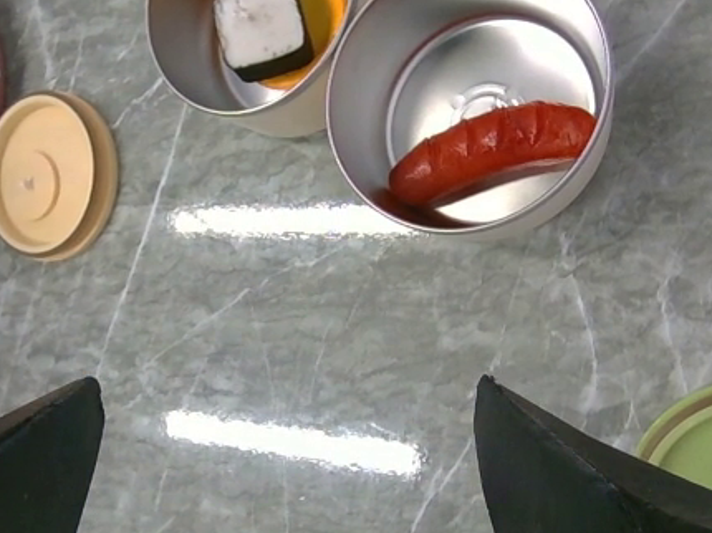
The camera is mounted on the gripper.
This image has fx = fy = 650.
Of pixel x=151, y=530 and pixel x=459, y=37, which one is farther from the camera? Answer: pixel x=151, y=530
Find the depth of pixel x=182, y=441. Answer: approx. 39.5 centimetres
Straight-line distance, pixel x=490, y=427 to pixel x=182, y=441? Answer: approx. 30.2 centimetres
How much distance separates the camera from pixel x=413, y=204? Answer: approx. 32.1 centimetres
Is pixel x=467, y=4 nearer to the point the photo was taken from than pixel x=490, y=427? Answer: no
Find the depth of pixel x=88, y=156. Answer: approx. 40.9 centimetres
